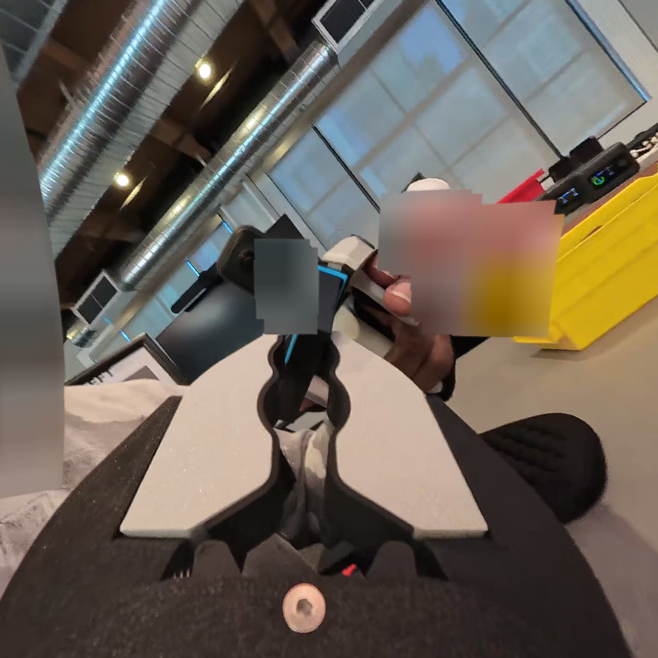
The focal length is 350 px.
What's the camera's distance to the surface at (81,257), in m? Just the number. 3.6
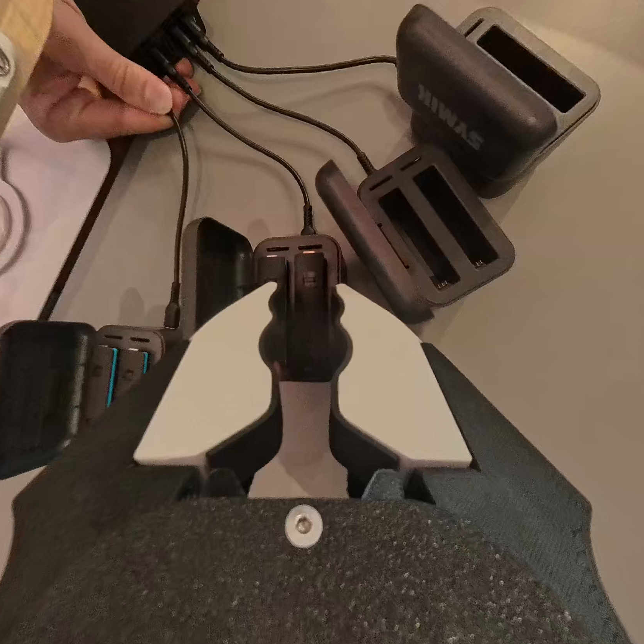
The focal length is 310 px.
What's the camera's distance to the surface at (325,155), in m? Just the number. 0.2
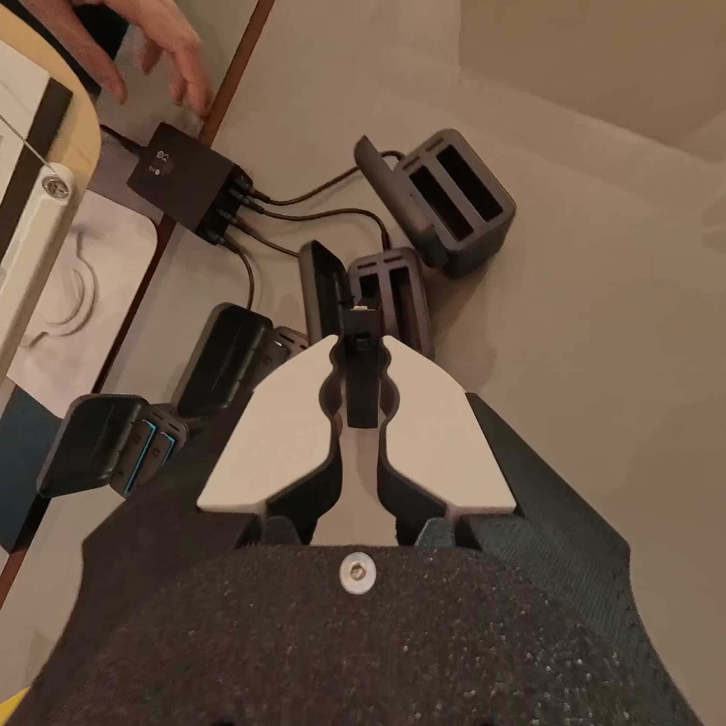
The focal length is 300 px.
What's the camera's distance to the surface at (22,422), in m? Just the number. 0.3
